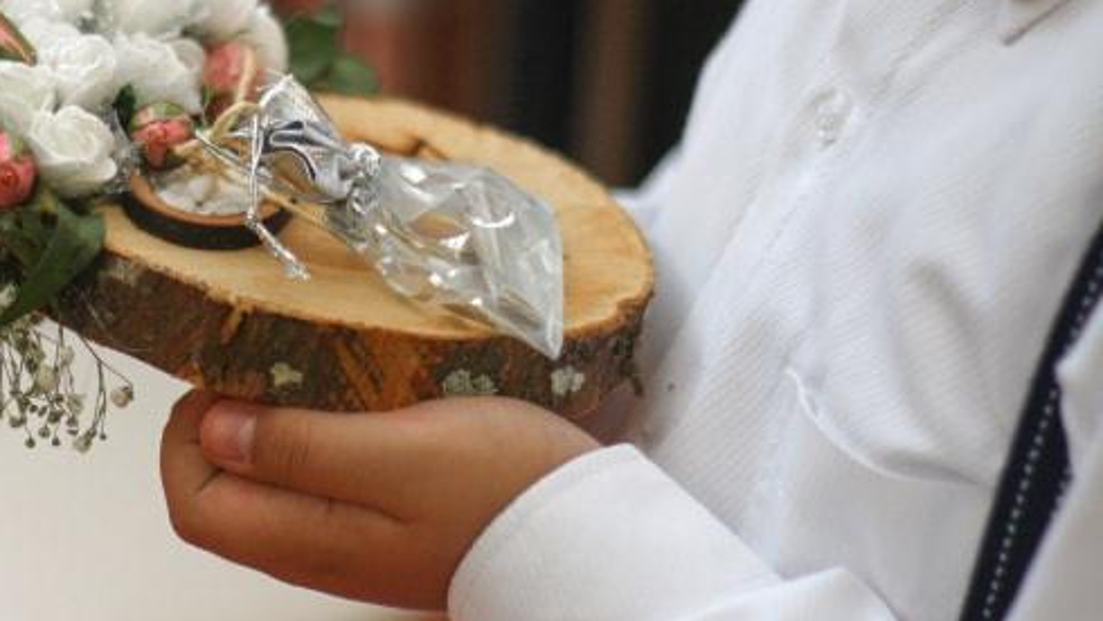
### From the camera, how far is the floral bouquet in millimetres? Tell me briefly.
Roughly 1008mm.

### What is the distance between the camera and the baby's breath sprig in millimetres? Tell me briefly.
Its depth is about 1026mm.

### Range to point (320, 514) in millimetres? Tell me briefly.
Point (320, 514) sits about 1016mm away.

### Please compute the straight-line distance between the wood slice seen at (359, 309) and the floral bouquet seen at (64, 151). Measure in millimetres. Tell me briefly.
I get 99mm.

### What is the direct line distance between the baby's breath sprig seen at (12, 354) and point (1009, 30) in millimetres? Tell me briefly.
Roughly 310mm in a straight line.

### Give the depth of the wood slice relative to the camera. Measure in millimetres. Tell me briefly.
1002mm from the camera.

